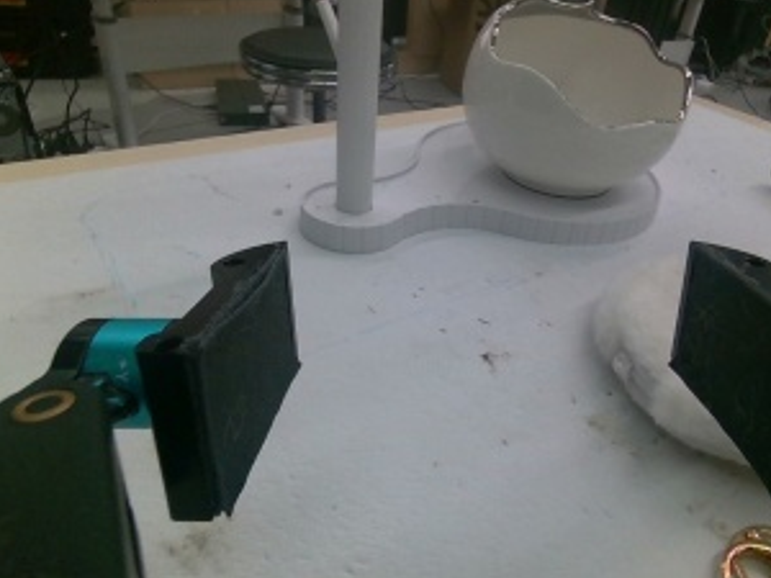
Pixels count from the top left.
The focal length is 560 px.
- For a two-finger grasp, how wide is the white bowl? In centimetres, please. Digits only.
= 12.4
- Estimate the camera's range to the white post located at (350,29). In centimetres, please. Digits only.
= 25.7
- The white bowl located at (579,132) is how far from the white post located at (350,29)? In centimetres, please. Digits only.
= 12.8
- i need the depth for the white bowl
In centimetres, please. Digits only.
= 29.7
